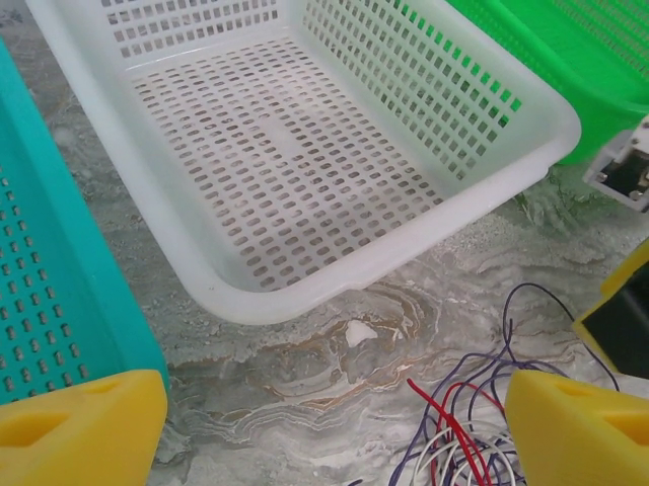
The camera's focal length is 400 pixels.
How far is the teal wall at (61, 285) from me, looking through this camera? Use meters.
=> 0.26 m.
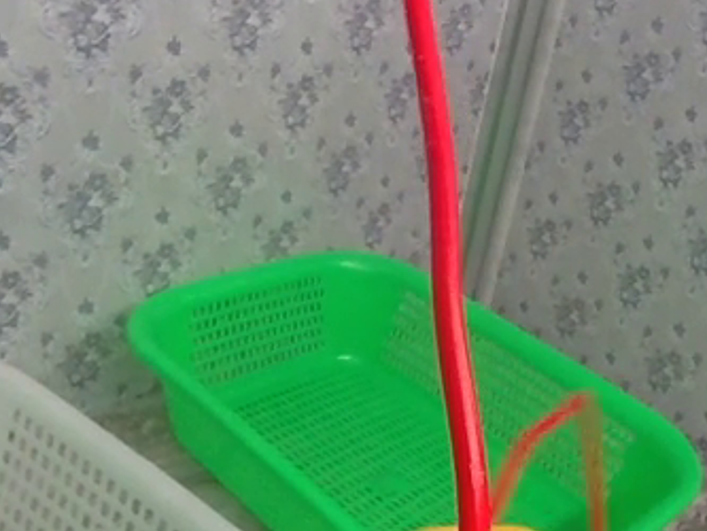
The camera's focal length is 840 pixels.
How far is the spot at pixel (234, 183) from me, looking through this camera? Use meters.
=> 0.69 m.
